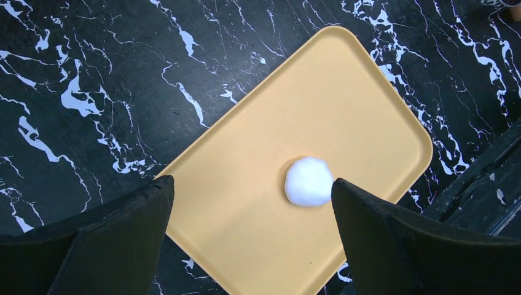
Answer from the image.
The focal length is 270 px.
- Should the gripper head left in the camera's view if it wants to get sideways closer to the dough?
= no
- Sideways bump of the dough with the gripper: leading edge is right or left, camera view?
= right
